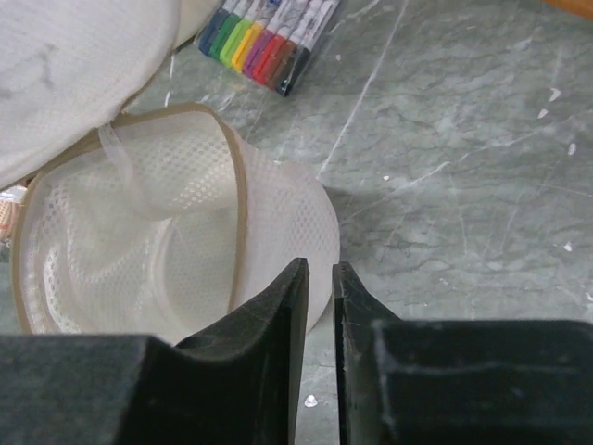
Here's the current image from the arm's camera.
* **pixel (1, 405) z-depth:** 3 cm
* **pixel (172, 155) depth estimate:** 22 cm
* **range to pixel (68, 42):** 17 cm
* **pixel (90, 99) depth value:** 20 cm
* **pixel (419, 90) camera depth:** 30 cm
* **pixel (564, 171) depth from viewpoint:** 26 cm
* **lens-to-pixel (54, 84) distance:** 18 cm
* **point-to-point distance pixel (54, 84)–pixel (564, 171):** 30 cm
